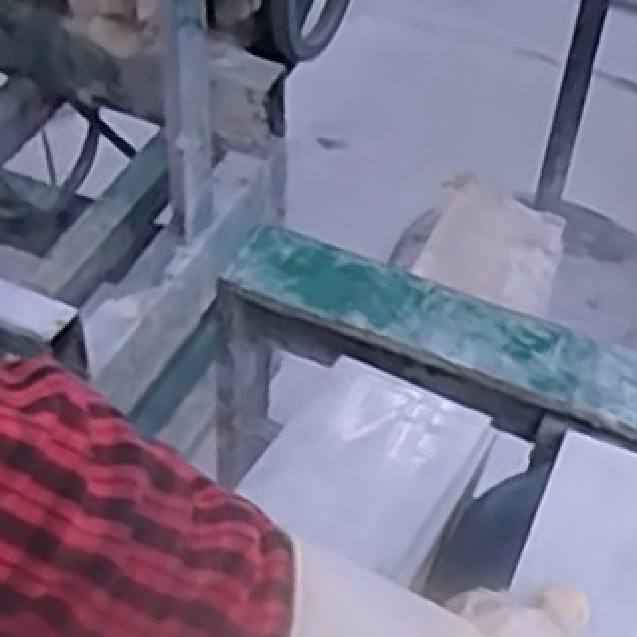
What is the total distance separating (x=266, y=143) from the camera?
138.0cm

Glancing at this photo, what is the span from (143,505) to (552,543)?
29.3cm

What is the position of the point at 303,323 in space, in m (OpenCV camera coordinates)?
(-0.009, 0.004, 0.785)

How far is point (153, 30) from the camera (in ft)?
4.068

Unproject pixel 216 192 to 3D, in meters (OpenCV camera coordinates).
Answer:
(-0.111, -0.135, 1.352)

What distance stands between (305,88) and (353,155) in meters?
0.168

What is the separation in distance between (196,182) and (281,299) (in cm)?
51.9

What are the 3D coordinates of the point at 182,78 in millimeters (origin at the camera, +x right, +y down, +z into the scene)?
(-127, -223, 1174)

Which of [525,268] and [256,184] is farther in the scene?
[256,184]

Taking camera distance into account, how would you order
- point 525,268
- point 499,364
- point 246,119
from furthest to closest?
point 246,119
point 525,268
point 499,364

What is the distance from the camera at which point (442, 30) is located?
218.8 centimetres

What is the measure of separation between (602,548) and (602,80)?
64.90 inches

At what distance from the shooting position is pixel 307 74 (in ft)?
6.838

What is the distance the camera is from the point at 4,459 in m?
0.332

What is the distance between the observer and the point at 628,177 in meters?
2.022

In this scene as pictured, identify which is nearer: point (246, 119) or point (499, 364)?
point (499, 364)

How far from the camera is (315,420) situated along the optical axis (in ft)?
2.419

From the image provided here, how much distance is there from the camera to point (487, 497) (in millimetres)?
819

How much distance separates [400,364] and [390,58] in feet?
4.650

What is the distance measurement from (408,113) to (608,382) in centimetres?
132.0

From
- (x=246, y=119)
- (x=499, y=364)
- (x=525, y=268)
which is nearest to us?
(x=499, y=364)

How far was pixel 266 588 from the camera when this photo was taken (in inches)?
16.16
